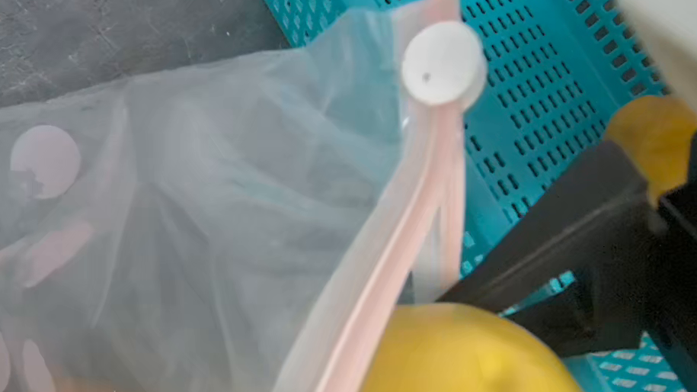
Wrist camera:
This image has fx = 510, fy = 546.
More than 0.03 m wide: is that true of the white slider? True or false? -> false
